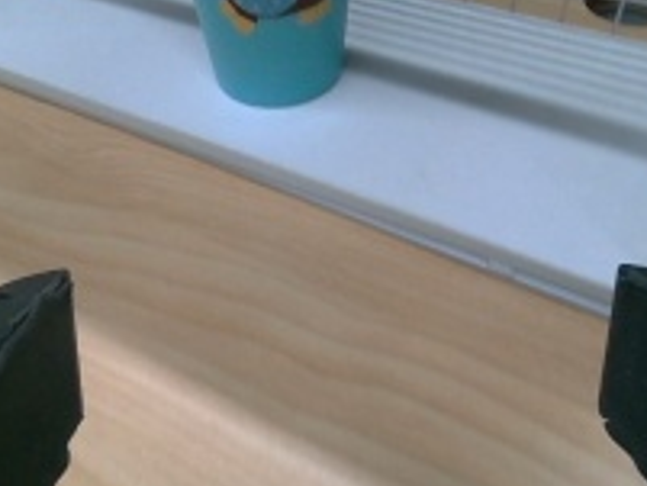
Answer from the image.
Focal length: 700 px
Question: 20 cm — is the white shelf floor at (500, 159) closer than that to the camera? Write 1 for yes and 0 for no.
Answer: 0

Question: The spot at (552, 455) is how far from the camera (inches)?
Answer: roughly 8.7 in

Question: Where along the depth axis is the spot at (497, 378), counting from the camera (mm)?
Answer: roughly 239 mm

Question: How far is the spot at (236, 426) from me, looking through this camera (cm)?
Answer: roughly 22.9 cm

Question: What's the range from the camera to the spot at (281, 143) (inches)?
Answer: roughly 12.4 in

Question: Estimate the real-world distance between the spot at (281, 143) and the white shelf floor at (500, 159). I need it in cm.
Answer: roughly 9.5 cm

